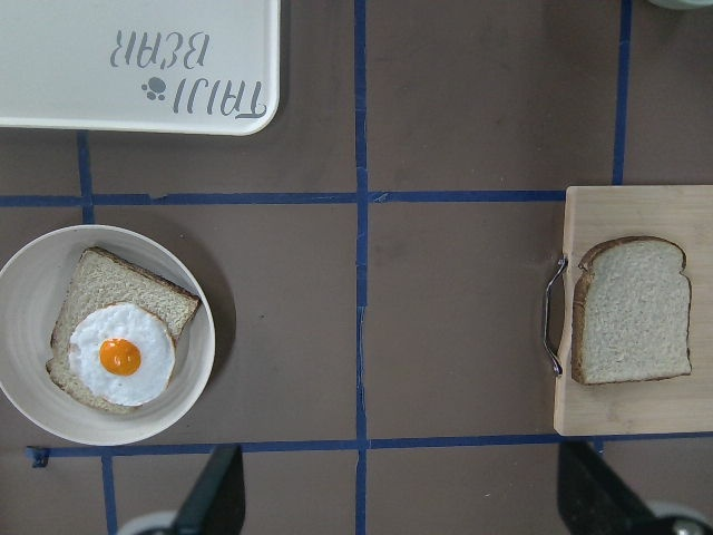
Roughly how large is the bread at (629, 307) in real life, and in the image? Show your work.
Physical size ≈ 13.4 cm
Edge pixels: (629, 236), (631, 380)
Apparent size = √((631 - 629)² + (380 - 236)²) = 144 px
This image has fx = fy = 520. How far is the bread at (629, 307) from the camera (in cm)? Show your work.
Distance = focal length · physical size / apparent size = 520 · 13.4 / 144 = 48.4 cm
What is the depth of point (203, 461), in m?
0.497
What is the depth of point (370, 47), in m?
0.451
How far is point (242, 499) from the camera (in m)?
0.146
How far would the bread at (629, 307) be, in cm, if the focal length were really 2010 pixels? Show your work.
Distance = focal length · physical size / apparent size = 2010 · 13.4 / 144 = 187.0 cm
